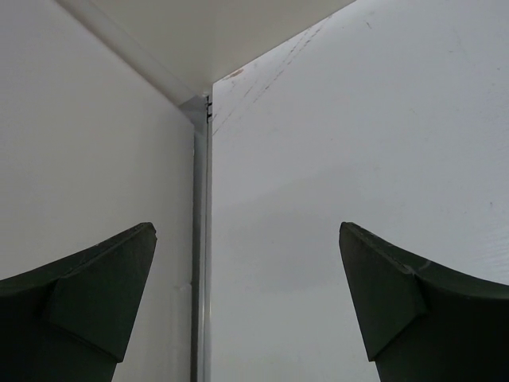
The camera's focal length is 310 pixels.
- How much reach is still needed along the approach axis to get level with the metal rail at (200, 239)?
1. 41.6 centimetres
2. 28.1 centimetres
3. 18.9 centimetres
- 3.
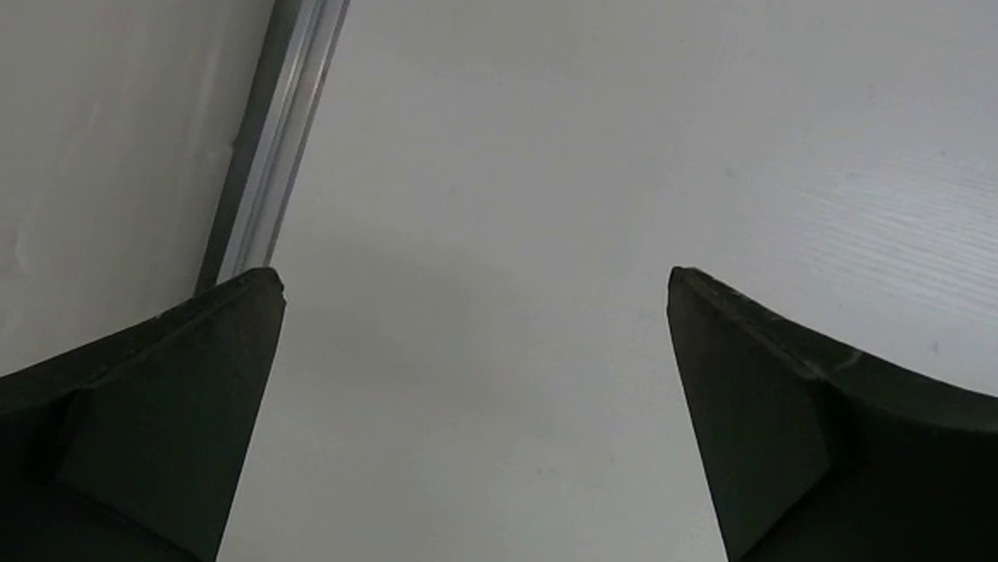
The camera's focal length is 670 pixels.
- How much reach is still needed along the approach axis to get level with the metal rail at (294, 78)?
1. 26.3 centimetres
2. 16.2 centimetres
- 1.
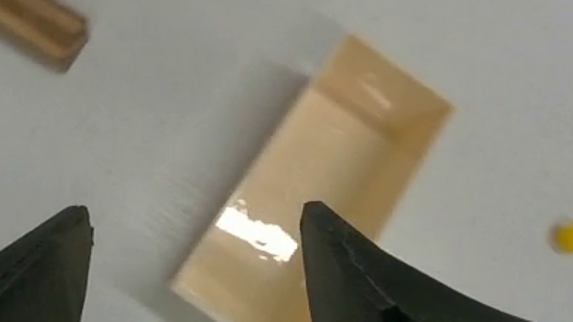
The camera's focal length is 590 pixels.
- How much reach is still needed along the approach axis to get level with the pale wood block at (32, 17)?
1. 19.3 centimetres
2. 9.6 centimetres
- 1.
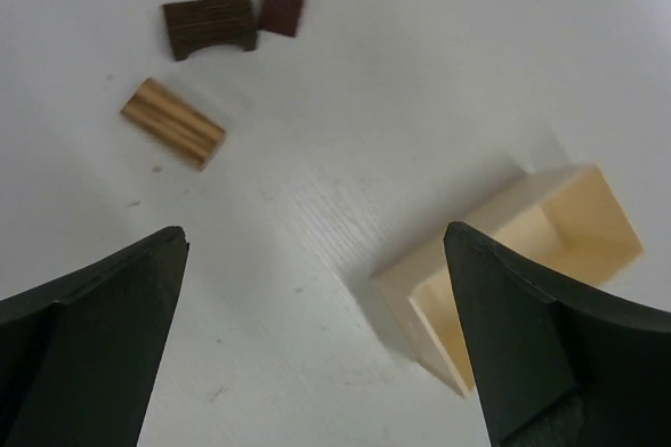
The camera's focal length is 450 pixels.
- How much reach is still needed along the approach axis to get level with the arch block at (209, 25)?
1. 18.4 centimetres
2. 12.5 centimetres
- 1.
